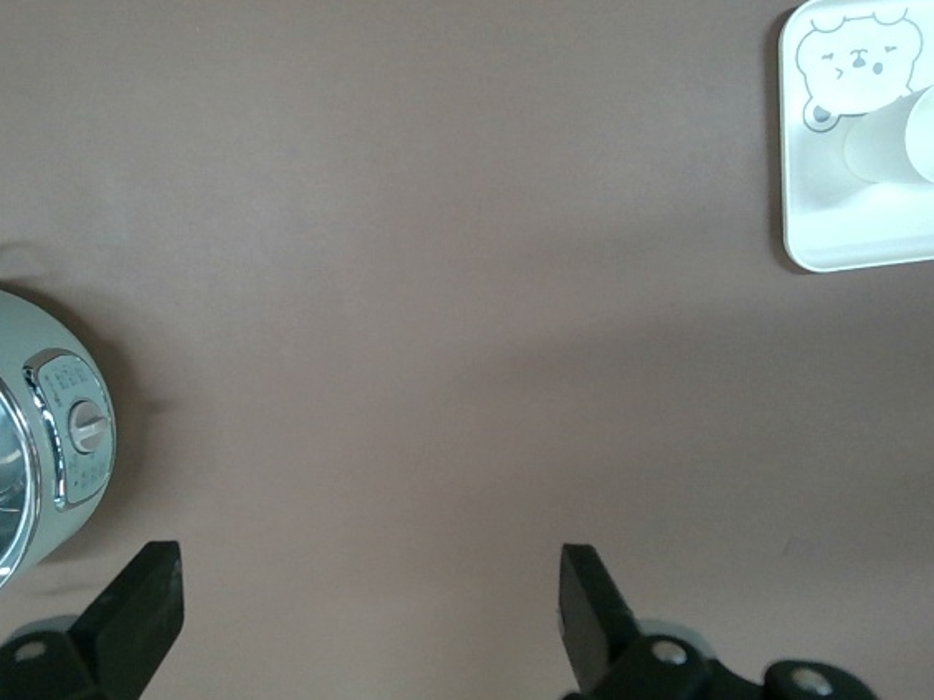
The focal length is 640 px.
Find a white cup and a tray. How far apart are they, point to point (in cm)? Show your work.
White cup: pixel (890, 148), depth ≈ 47.3 cm
Tray: pixel (856, 48), depth ≈ 52.3 cm
Gap in the image plane ≈ 9.7 cm
Depth gap = 52.3 - 47.3 = 5.0 cm
Total distance = √(gap in the image plane² + depth gap²) = √(9.7² + 5.0²) = 10.9 cm
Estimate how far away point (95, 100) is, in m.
0.534
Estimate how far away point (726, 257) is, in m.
0.553
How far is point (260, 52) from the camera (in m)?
0.528
